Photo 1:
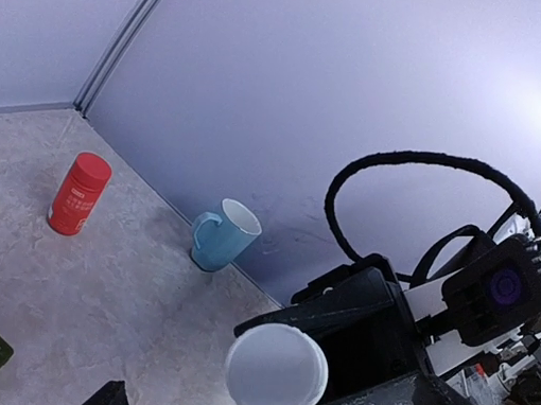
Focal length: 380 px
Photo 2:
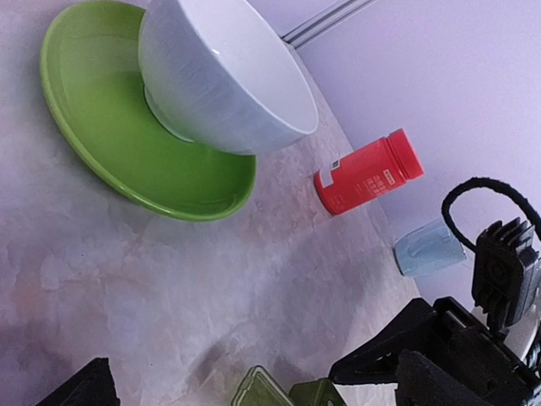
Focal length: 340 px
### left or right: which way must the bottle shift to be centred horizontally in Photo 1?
right

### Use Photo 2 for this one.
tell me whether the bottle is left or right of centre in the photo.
right

